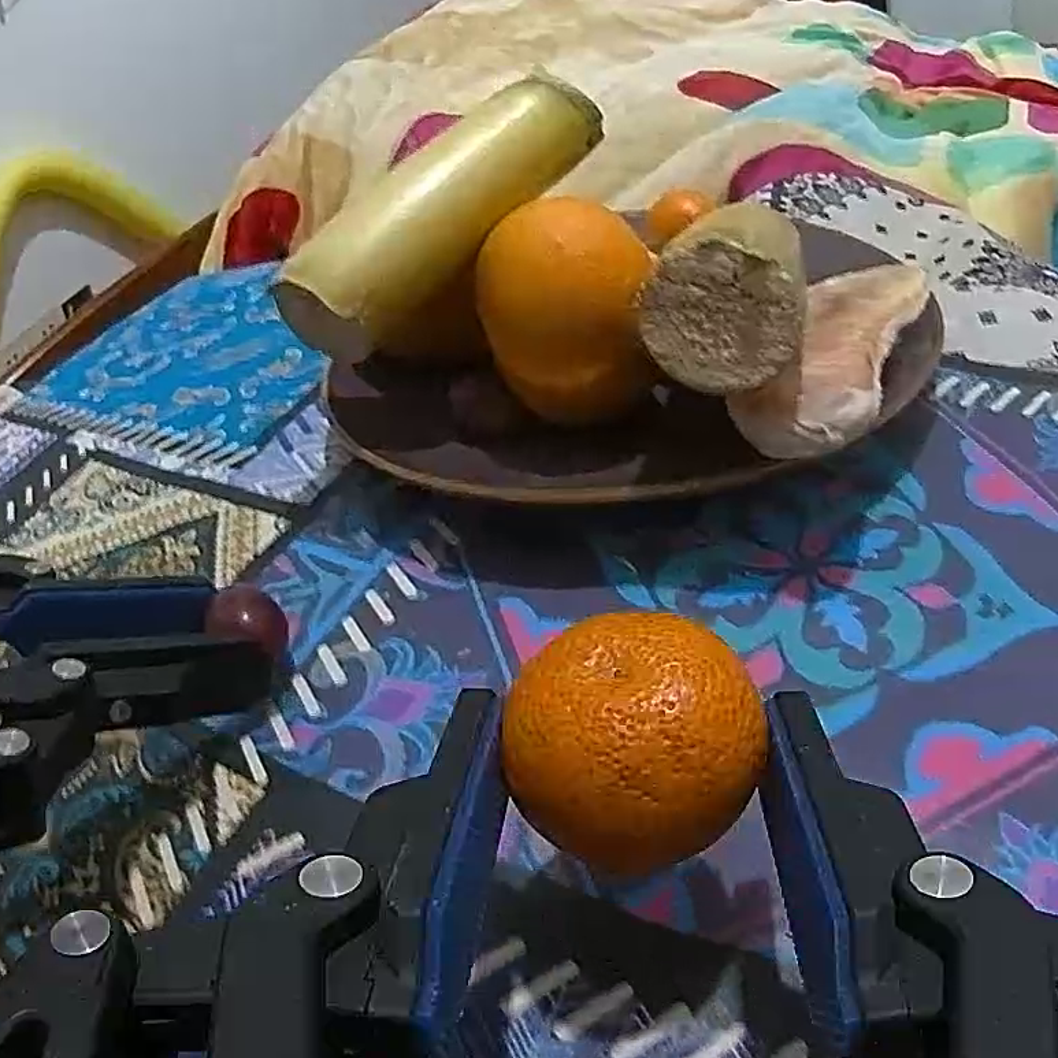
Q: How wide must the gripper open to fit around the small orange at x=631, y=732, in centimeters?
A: Close to 3.6 cm.
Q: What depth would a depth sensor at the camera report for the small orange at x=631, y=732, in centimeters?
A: About 10.3 cm from the camera.
